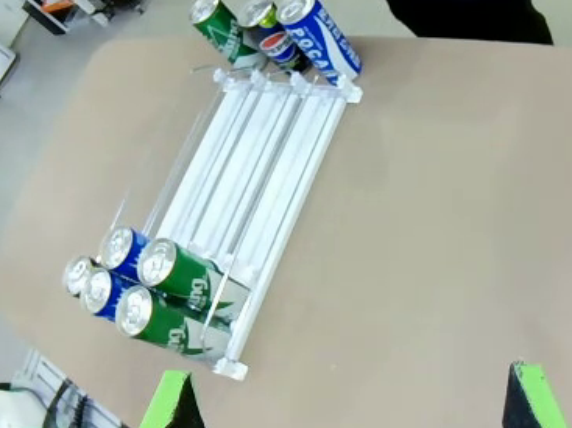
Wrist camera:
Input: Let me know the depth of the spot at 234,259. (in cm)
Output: That's 66.3 cm.
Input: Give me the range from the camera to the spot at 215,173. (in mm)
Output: It's 767 mm away.
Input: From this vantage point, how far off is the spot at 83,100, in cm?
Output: 108.9 cm.
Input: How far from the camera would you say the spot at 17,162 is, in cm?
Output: 311.2 cm or so.
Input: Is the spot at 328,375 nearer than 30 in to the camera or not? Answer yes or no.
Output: Yes
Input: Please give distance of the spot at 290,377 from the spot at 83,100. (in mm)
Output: Around 765 mm, point to point.
